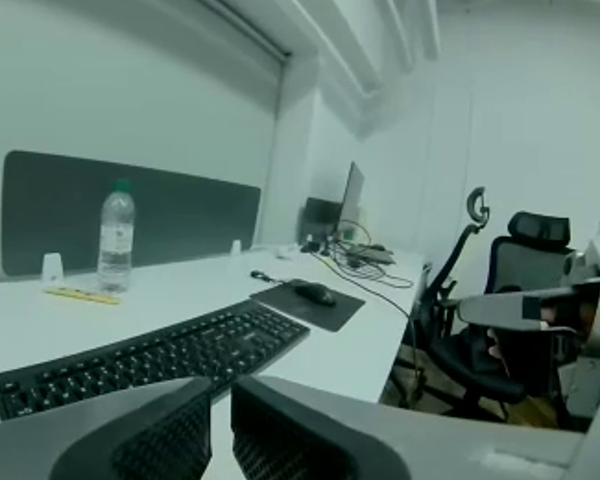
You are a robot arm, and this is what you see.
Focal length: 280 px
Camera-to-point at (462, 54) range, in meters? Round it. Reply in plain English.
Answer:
The point at (462, 54) sits about 2.0 m away.
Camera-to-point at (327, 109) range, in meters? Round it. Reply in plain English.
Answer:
The point at (327, 109) sits about 1.6 m away.
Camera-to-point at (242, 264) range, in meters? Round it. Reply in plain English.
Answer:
The point at (242, 264) sits about 0.9 m away.
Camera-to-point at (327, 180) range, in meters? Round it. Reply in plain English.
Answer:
The point at (327, 180) sits about 1.7 m away.
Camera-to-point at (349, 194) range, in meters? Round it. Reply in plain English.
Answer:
The point at (349, 194) sits about 1.5 m away.
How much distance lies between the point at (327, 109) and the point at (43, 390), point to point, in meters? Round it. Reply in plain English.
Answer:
About 1.7 m.
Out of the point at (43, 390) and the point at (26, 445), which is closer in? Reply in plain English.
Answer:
The point at (26, 445) is closest.
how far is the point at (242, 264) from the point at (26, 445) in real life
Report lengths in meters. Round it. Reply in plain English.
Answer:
0.8 m or so.
